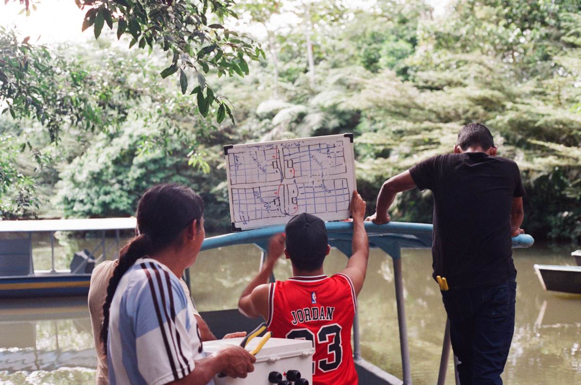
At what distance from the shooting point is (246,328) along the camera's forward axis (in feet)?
15.3

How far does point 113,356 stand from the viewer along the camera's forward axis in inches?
68.2

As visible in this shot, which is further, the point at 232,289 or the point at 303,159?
the point at 232,289

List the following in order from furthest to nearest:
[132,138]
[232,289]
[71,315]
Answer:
[132,138]
[232,289]
[71,315]

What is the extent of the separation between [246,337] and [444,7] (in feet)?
74.0

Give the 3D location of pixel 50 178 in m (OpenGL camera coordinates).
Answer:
(-10.45, 0.62, -27.53)

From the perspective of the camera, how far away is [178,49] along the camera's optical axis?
346cm

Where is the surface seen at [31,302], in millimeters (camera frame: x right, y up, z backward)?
(-4976, -2117, -12180)

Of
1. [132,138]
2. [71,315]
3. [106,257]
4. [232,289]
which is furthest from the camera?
[132,138]

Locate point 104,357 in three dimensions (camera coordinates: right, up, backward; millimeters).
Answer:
(-696, -617, -2371)

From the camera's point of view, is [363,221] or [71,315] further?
[71,315]

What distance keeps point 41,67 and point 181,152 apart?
777 inches

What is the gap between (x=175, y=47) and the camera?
134 inches

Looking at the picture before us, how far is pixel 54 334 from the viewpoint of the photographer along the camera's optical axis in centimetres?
934

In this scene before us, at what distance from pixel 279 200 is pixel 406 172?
2.21 feet

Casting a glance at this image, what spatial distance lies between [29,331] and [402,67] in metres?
18.5

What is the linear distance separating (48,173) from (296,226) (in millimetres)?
26850

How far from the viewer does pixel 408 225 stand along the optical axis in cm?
355

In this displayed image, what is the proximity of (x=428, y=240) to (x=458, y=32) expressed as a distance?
1841cm

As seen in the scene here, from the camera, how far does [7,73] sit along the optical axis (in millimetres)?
5844

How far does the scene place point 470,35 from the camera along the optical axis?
67.4 feet

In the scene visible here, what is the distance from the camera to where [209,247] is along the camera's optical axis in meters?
3.45

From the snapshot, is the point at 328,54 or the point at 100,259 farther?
the point at 328,54
